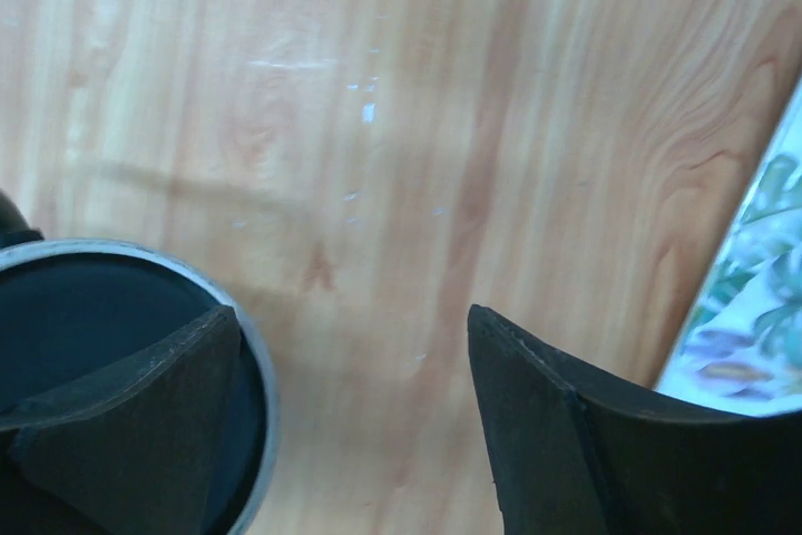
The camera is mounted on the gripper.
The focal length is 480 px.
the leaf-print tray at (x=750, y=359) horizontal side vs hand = Right.
